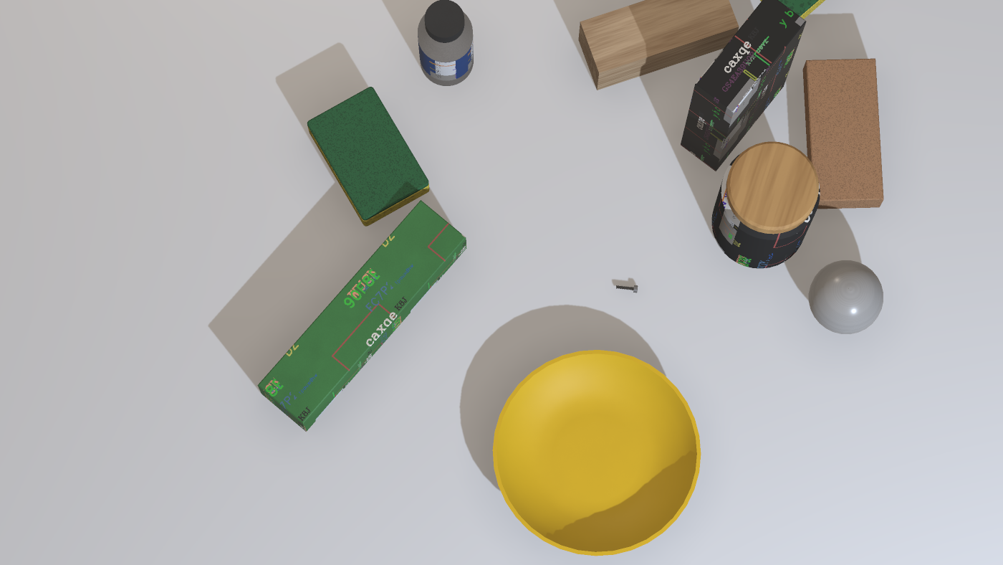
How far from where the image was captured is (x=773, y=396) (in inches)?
83.85

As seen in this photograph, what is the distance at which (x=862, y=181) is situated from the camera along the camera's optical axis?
214.0cm

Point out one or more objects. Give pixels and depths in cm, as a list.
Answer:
- bowl [597,452]: 211.6 cm

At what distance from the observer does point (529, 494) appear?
210.1 centimetres

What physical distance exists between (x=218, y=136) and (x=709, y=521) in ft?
1.59

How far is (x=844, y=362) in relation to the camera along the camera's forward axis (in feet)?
7.01

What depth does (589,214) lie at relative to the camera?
2.16m

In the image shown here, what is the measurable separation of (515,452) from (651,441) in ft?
0.34

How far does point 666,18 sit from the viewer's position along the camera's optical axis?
214.7 cm

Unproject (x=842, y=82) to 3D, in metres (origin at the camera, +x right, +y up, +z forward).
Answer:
(0.265, 0.156, 2.157)

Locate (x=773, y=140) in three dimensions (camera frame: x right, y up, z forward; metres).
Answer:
(0.213, 0.111, 2.174)

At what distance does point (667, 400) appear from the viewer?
210.9cm

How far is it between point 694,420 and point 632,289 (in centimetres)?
11.8

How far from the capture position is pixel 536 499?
210.2 centimetres

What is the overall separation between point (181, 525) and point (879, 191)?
592 mm
